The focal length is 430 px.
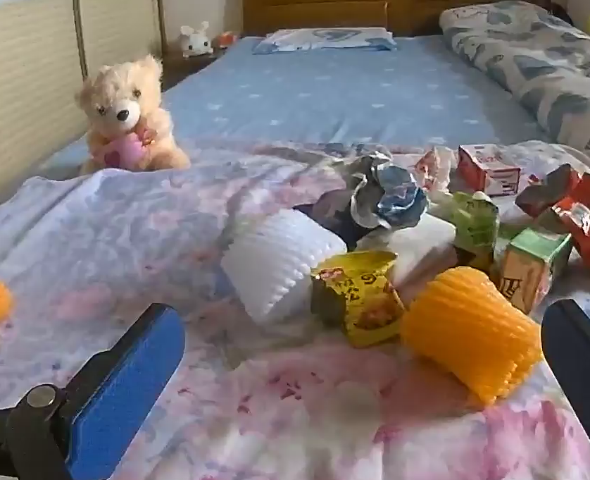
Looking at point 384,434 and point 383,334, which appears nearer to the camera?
point 384,434

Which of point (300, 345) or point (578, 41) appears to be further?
point (578, 41)

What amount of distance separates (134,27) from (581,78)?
7.354ft

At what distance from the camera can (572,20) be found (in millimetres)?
1699

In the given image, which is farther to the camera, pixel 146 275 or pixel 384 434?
pixel 146 275

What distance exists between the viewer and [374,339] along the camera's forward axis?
0.288 m

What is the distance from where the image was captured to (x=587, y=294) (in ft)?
0.924

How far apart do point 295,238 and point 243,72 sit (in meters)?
1.410

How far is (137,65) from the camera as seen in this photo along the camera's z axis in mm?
598

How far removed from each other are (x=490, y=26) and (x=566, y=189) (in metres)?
1.787

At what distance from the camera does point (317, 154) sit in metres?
0.736

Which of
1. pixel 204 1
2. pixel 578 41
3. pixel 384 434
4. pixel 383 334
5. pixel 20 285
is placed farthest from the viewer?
pixel 204 1

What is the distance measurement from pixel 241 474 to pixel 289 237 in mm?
157

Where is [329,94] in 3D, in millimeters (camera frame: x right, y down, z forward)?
(93, -410, 1179)

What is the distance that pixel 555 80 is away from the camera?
845 mm

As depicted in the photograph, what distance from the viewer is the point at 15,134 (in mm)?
1421

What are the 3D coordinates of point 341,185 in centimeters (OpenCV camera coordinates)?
(5.3, -6.4, 50.2)

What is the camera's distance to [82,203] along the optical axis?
52.6 centimetres

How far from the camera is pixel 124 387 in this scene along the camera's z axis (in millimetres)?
84

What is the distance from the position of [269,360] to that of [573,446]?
0.646 feet

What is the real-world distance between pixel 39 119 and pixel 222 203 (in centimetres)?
153.7

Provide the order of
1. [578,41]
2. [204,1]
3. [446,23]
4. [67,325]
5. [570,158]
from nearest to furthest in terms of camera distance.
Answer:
[67,325] → [570,158] → [578,41] → [446,23] → [204,1]

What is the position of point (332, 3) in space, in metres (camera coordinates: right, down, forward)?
(0.175, -1.274, 2.106)
